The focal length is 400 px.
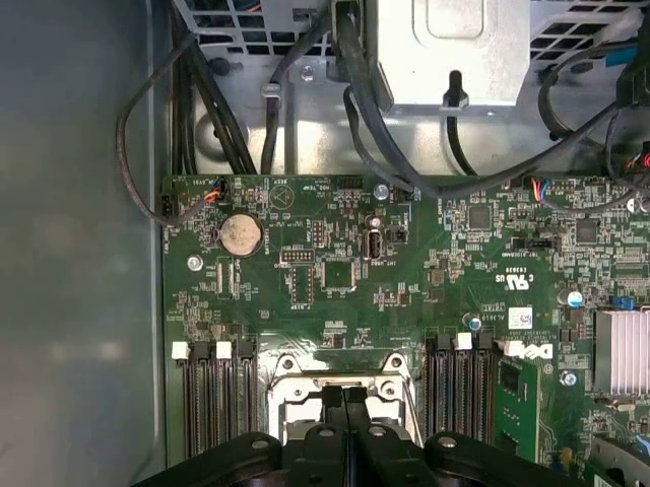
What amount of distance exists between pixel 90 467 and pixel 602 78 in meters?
0.304

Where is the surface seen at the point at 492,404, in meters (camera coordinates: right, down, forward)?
(0.087, 0.080, 0.205)

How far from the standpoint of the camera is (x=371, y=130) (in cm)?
14.5

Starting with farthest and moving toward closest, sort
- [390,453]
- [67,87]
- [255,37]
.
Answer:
[255,37], [67,87], [390,453]

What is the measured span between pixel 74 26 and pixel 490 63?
0.437ft

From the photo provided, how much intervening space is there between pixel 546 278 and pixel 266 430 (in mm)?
166

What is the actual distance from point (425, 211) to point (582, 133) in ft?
0.268

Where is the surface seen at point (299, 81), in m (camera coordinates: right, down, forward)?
(-0.013, -0.089, 0.216)

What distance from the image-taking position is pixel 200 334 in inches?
8.03

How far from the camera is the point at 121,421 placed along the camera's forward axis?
0.161 m

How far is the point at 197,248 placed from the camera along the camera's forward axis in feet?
0.665

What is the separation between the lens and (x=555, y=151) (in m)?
0.194

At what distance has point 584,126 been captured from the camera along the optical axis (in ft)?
0.626

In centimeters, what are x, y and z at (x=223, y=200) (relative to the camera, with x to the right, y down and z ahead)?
(-4.9, -2.4, 20.2)

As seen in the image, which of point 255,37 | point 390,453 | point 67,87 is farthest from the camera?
point 255,37

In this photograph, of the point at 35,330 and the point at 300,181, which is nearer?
the point at 35,330

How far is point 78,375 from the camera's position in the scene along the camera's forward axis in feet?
0.429

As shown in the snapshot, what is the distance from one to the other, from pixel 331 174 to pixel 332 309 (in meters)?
0.073

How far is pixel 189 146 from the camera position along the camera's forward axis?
0.215m

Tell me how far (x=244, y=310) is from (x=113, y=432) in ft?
0.250

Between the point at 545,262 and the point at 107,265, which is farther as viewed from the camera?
the point at 545,262

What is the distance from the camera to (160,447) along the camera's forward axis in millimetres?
200

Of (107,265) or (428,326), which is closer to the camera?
(107,265)
